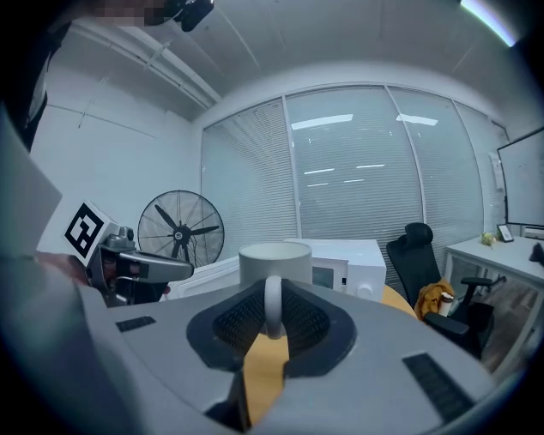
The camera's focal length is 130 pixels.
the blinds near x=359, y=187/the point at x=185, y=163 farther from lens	point at x=185, y=163
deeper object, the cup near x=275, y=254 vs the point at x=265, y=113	point at x=265, y=113
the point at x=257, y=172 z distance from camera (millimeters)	1154
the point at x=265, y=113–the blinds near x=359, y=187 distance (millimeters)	1136
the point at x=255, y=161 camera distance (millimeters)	1161
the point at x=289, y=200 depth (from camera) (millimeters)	1058
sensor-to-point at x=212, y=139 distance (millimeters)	1362
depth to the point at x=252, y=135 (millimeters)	1167
